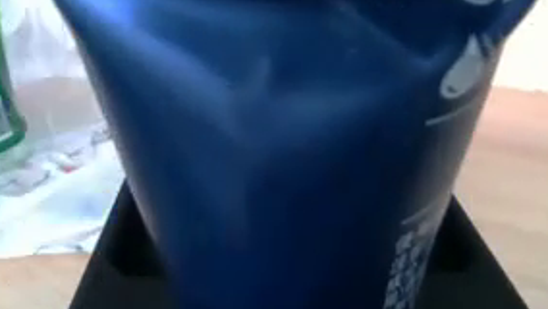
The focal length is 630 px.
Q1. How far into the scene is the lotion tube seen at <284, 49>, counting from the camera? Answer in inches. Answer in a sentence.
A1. The lotion tube seen at <284, 49> has a depth from the camera of 1.9 inches.

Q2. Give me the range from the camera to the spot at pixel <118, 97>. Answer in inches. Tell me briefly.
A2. The depth of the spot at pixel <118, 97> is 2.1 inches.

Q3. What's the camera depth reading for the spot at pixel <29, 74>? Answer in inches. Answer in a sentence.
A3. In camera coordinates, the spot at pixel <29, 74> has a depth of 24.5 inches.

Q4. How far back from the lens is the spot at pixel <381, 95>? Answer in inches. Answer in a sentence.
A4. The spot at pixel <381, 95> has a depth from the camera of 2.0 inches.

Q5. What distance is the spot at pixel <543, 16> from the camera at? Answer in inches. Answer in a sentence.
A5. The picture puts the spot at pixel <543, 16> at a depth of 22.9 inches.

